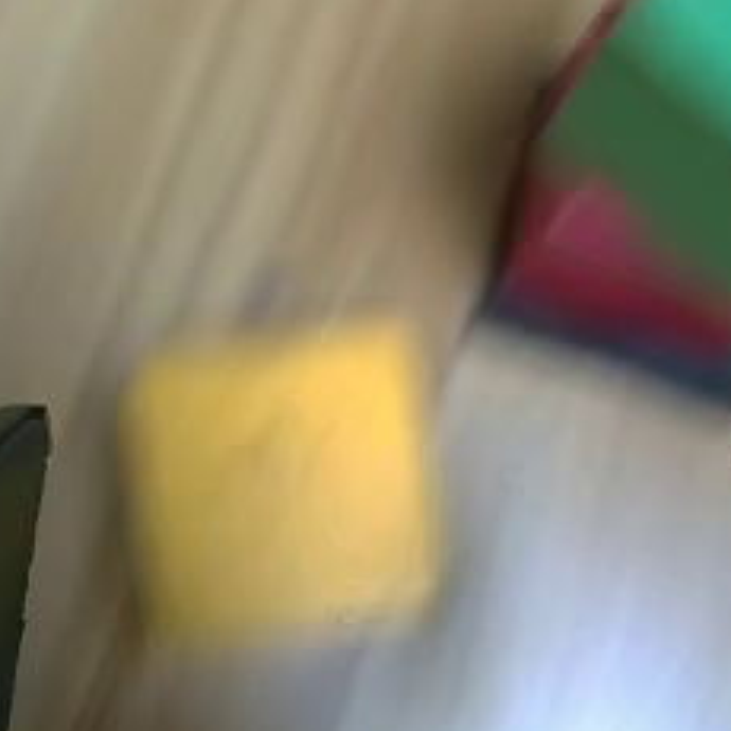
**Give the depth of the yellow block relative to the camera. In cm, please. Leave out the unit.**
16.7

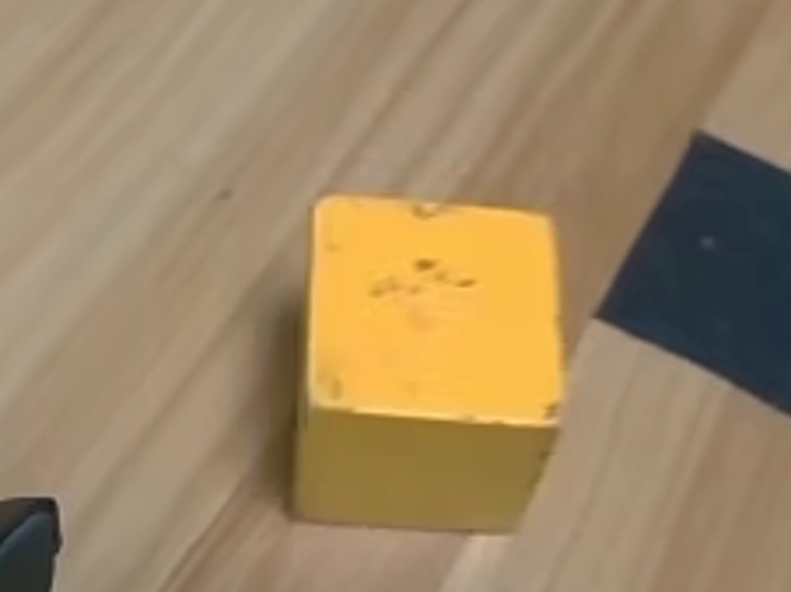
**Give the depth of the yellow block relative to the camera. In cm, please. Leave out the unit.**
20.6

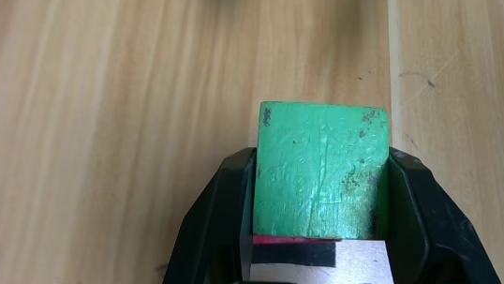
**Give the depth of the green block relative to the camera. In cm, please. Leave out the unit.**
11.0

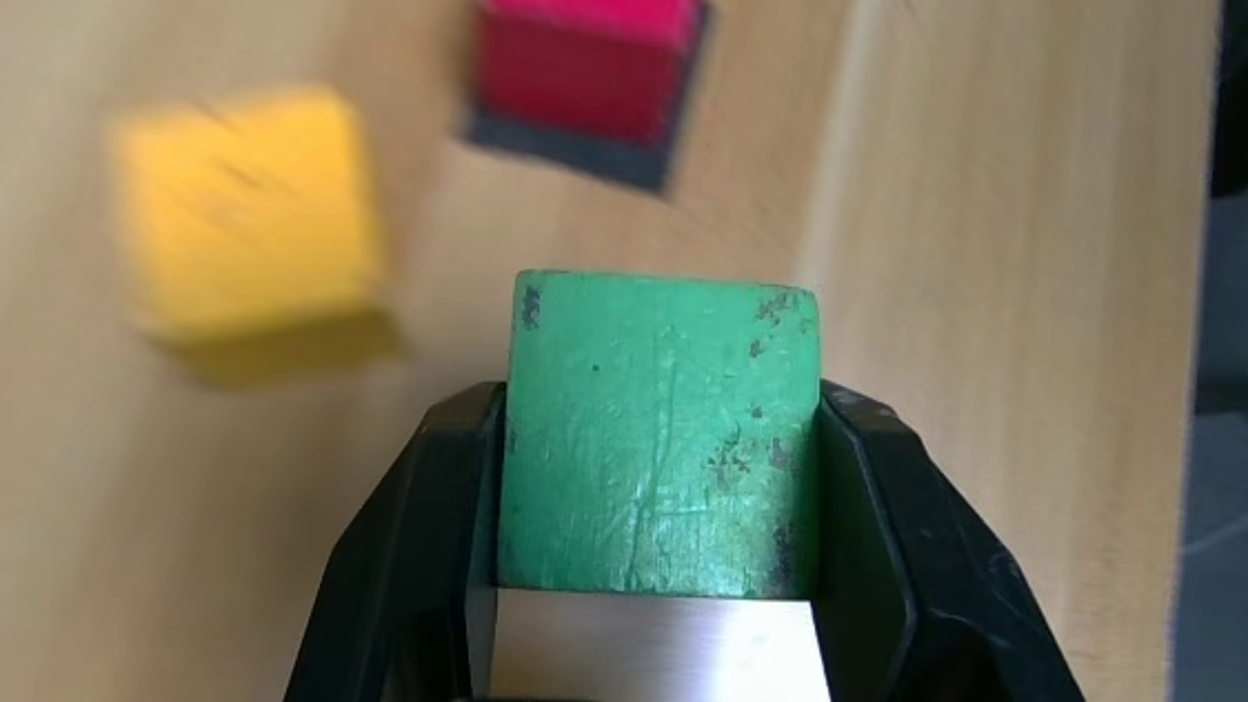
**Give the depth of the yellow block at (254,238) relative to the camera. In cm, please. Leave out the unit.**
13.8

